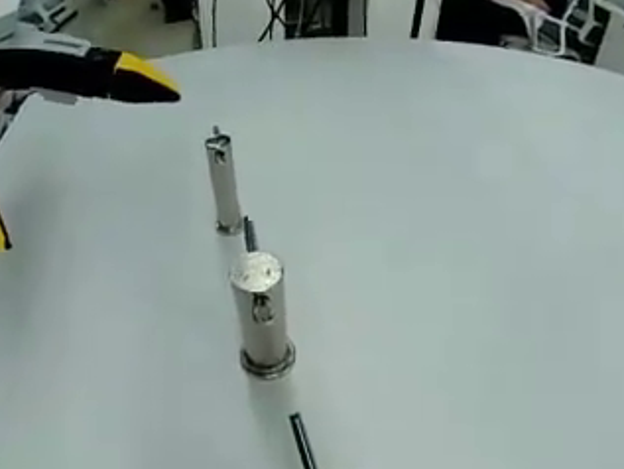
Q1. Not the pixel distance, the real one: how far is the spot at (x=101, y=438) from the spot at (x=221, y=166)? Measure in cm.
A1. Estimated: 14.8 centimeters.

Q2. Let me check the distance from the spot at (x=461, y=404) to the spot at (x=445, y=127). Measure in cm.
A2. That's roughly 26.1 centimeters.

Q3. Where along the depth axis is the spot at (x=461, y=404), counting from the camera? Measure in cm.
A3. That's 17.7 centimeters.

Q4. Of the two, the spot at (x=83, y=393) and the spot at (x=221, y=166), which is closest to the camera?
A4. I'd say the spot at (x=83, y=393).

